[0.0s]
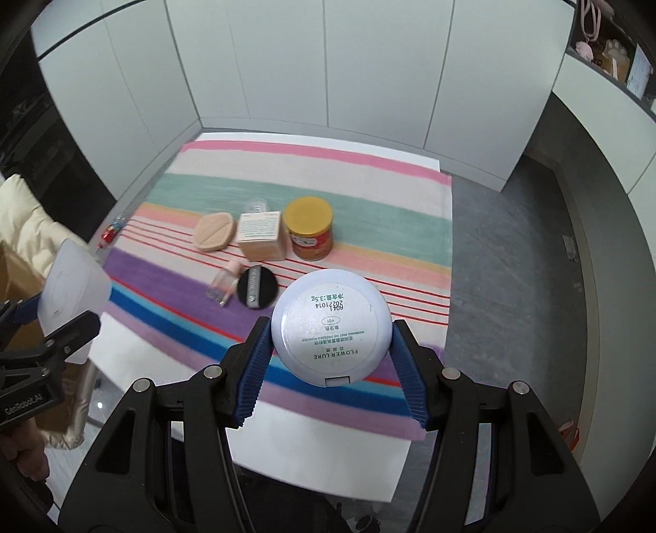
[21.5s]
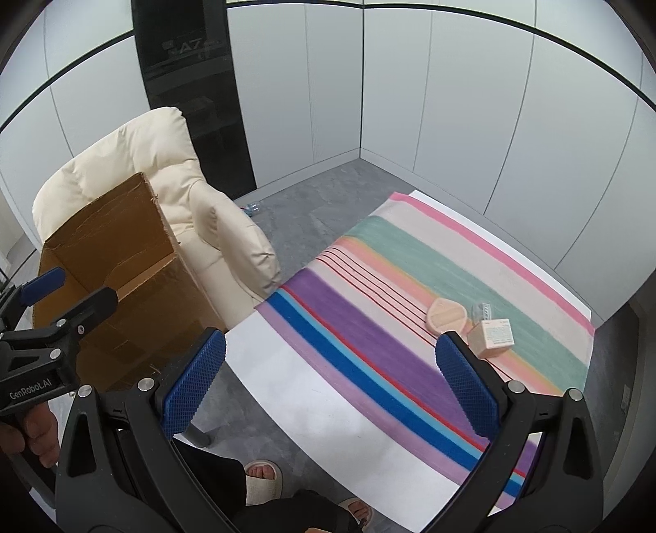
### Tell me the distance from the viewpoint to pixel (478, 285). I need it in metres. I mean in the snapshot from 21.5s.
0.399 m

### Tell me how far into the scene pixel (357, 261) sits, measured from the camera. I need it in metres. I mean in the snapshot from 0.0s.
0.328 m

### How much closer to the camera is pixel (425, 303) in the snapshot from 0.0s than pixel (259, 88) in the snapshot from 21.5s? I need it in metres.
0.623 m

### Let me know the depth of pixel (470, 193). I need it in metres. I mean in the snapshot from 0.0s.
1.014 m

